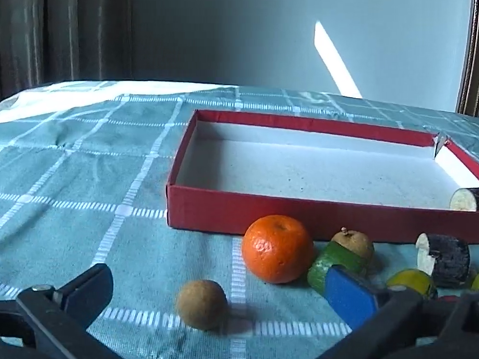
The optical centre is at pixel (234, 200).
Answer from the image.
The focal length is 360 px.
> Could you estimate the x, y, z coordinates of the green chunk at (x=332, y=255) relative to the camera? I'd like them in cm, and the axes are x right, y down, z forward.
(6.4, 4.1, 19.3)
